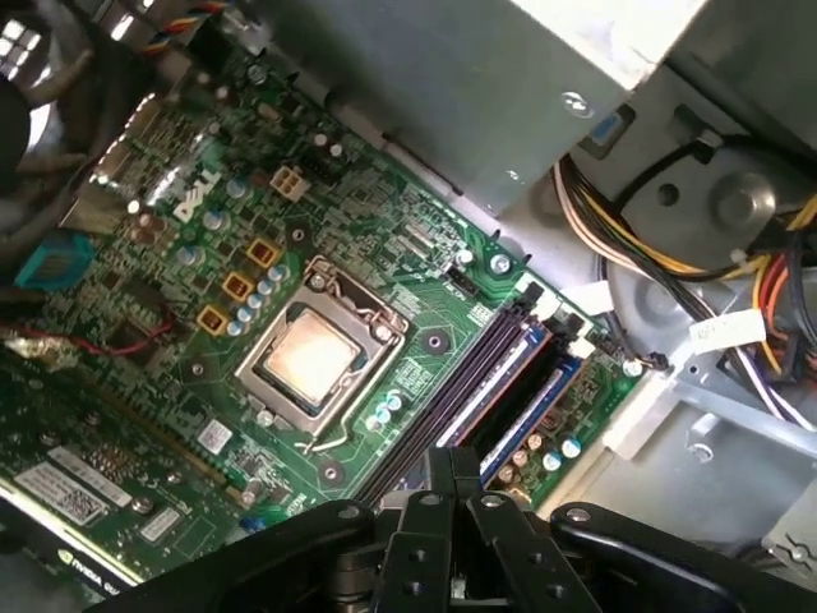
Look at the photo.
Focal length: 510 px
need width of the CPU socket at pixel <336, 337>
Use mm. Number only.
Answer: 50
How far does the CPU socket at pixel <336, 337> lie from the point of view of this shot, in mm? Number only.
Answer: 215
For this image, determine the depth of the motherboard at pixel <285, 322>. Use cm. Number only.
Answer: 21.7
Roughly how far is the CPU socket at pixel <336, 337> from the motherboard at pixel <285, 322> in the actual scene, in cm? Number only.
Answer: 2.3
